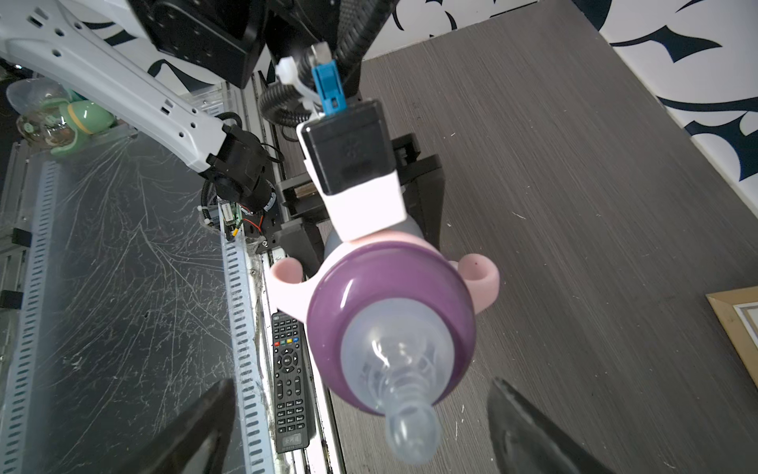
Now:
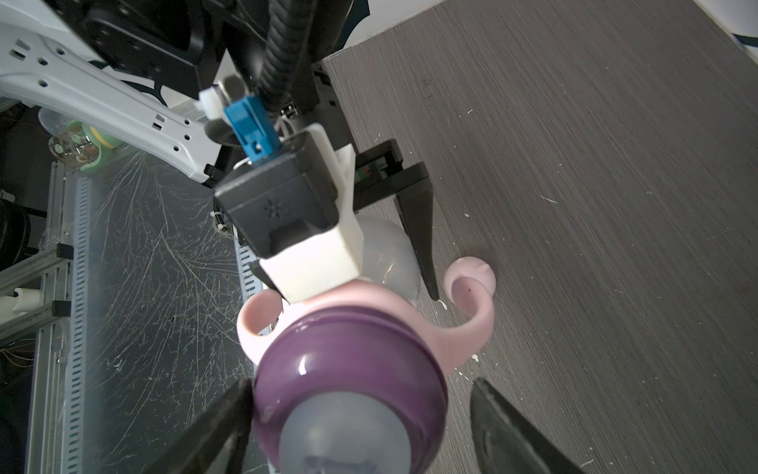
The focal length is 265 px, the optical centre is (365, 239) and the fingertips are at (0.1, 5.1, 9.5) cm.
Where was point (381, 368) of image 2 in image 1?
[429, 282]
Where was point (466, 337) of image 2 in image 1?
[481, 290]
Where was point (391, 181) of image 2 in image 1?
[410, 169]
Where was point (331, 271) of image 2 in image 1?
[383, 212]
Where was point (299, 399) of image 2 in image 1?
[358, 308]
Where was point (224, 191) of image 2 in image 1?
[315, 127]
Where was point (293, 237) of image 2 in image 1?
[357, 178]
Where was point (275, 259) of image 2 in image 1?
[340, 196]
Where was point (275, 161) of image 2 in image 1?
[359, 108]
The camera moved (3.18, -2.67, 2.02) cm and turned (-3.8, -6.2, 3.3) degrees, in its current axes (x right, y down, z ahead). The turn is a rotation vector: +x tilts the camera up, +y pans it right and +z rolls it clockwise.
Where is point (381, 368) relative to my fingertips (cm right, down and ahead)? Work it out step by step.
In image 1: (429, 282)
Lens distortion: small
With the camera's turn undone = (429, 282) rotated by (3.8, 6.2, -3.3) degrees = (462, 261)
Disparity in y = 261 - 368 = -107 px
Pixels from centre = 261 - 239 = 22 px
Depth = (focal length × move down - pixels from centre × move ahead) / disparity = (265 × (-2.67) - 22 × 2.02) / (-107) = (-707.55 - 44.44) / (-107) = -751.99 / (-107) = 7.0 cm
Right of the camera ≈ 0.4 cm
Down from the camera ≈ 3.2 cm
Offset = (right, down, depth) - fingertips = (0.4, 3.2, 7.0) - (0.1, 5.1, 9.5) = (0.3, -1.9, -2.5) cm
Would closing now pinch that exact spot? no
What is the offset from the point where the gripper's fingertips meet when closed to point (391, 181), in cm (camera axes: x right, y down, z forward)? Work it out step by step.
In image 1: (410, 169)
Lens distortion: small
With the camera's turn undone = (410, 169) rotated by (3.8, 6.2, -3.3) degrees = (437, 144)
Disparity in x = 437 - 391 = 46 px
Pixels from centre = 437 - 365 = 72 px
Depth = (focal length × move right - pixels from centre × move ahead) / disparity = (265 × 3.18 - 72 × 2.02) / 46 = (842.7 - 145.44) / 46 = 697.26 / 46 = 15.2 cm
Right of the camera ≈ 1.5 cm
Down from the camera ≈ -3.1 cm
Offset = (right, down, depth) - fingertips = (1.5, -3.1, 15.2) - (0.1, 5.1, 9.5) = (1.4, -8.2, 5.7) cm
Would closing now pinch that exact spot? no
